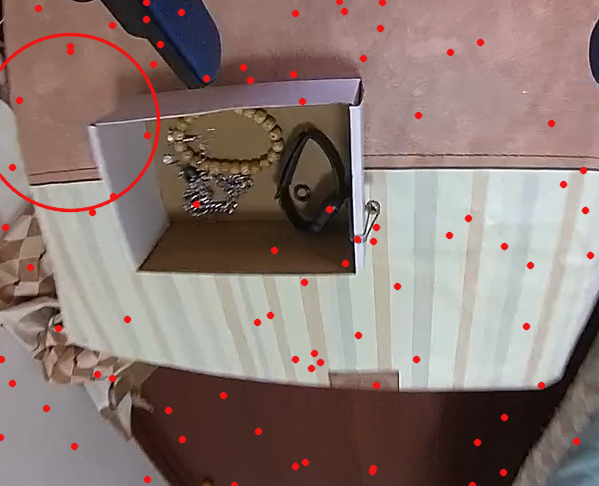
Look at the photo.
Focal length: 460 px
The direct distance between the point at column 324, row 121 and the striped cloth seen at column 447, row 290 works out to 18.7 centimetres.
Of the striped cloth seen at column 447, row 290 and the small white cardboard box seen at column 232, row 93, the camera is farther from the striped cloth.
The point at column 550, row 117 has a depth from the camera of 28.9 centimetres.
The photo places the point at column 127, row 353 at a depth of 51.7 centimetres.
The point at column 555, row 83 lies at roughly 27.5 centimetres from the camera.
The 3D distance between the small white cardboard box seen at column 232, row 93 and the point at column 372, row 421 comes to 117.7 centimetres.
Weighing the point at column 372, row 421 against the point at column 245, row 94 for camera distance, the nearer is the point at column 245, row 94.
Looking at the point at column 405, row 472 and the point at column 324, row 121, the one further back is the point at column 405, row 472.
